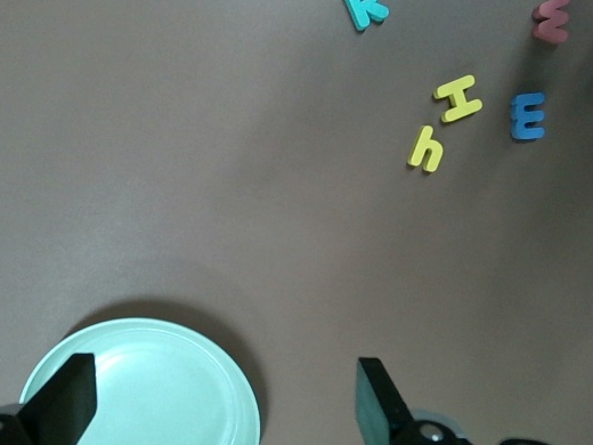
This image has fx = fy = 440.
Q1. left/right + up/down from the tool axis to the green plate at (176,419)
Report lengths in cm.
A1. 5.8 left, 13.8 down

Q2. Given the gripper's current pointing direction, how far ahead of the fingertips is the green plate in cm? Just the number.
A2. 21.0

